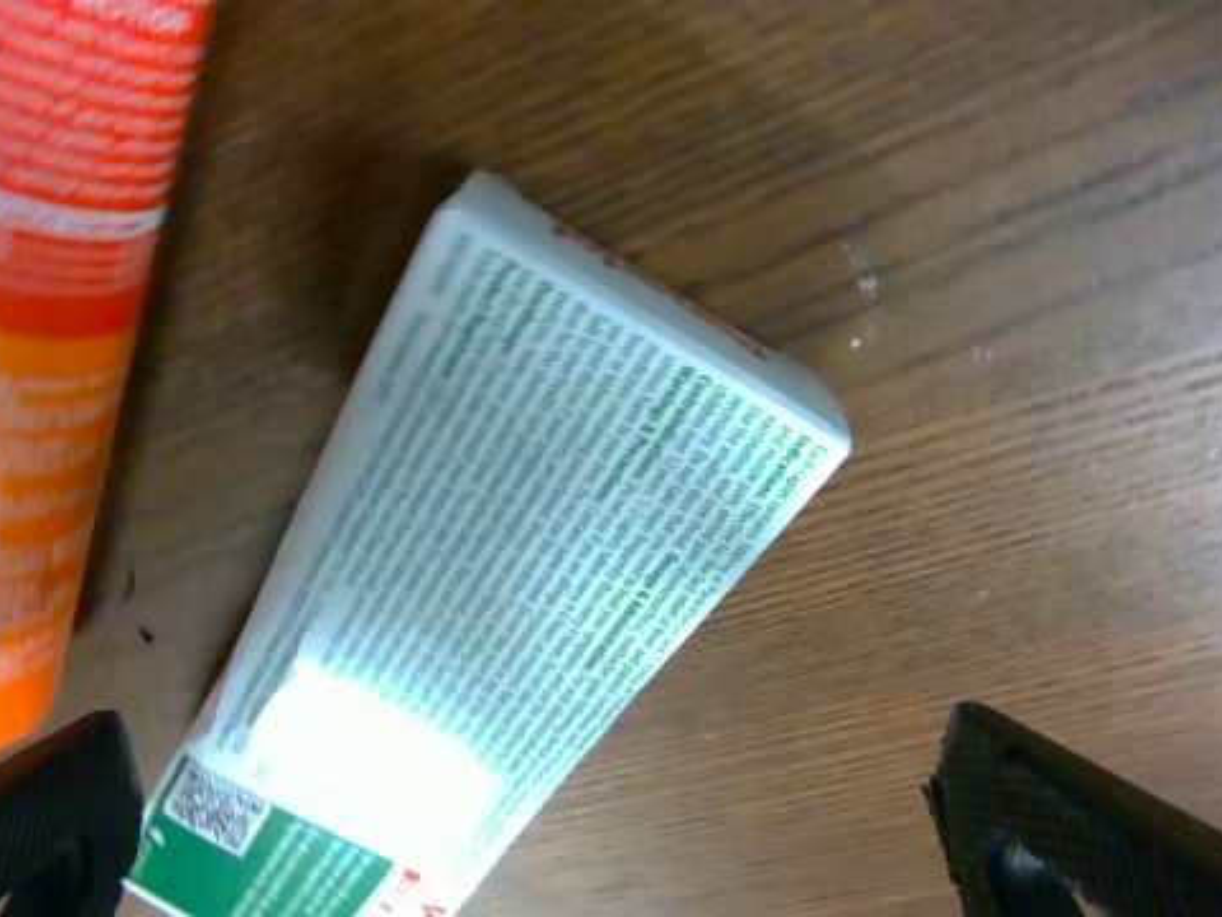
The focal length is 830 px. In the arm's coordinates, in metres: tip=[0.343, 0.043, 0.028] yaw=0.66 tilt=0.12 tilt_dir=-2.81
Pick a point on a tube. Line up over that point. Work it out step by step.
Tube: pixel (42, 87)
Spot straight below the gripper: (547, 696)
Gap right in the image ≈ -0.049 m
Gap up in the image ≈ 0.070 m
Image right, in the arm's axes = (cos(yaw), sin(yaw)) = (cos(0.66), sin(0.66)) = (0.790, 0.613)
Image up, in the arm's axes = (-sin(yaw), cos(yaw)) = (-0.613, 0.790)
Move = gap right × image right + gap up × image up = -0.049 × (0.790, 0.613) + 0.070 × (-0.613, 0.790) = (-0.082, 0.025) m
Goal = tip + move = (0.343, 0.043) + (-0.082, 0.025) = (0.261, 0.068) m
Distance to move = √((-0.082)² + 0.025²) = 0.086 m
Lined up before moving (within 0.02 m)? 0.086 ≥ 0.02, so no
